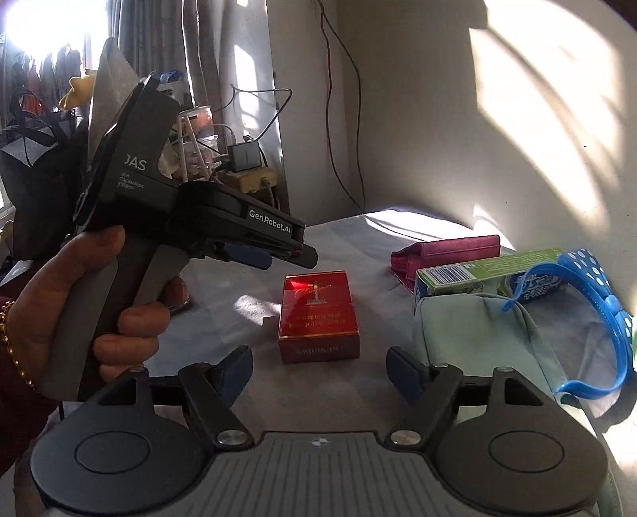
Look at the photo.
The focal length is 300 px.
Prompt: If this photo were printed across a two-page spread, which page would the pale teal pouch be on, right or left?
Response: right

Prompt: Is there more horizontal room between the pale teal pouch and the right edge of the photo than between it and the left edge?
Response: no

